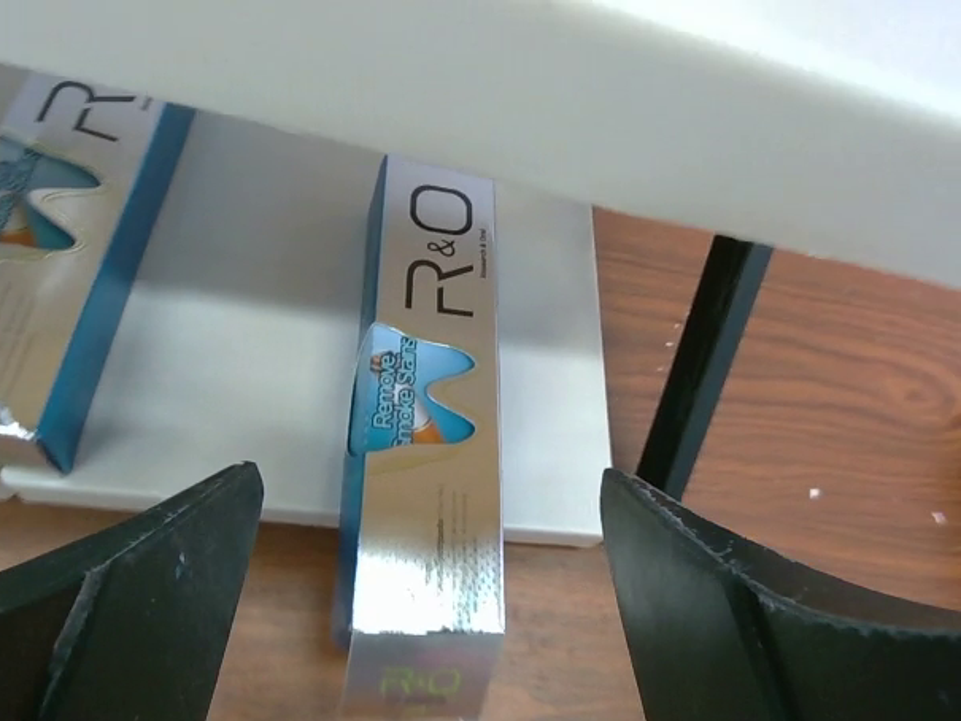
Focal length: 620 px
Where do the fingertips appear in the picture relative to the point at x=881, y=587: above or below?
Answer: above
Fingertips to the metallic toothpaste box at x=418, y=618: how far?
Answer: approximately 5.7 centimeters
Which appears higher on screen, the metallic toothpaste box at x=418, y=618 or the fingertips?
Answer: the fingertips
